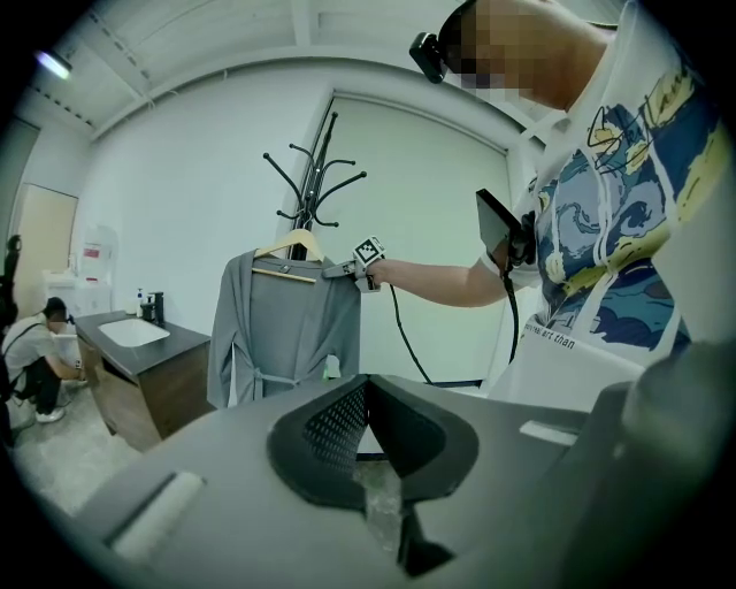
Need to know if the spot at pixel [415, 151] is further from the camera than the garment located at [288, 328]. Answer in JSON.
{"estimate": true}

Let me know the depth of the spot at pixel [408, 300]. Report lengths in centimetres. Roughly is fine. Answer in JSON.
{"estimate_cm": 91}

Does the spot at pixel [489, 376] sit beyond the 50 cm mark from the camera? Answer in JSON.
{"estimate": true}

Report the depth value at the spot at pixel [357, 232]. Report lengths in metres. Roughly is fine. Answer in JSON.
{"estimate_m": 0.86}

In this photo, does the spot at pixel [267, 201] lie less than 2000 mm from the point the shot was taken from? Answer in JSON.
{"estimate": true}

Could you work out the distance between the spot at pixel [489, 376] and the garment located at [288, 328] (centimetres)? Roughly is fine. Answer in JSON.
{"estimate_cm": 129}

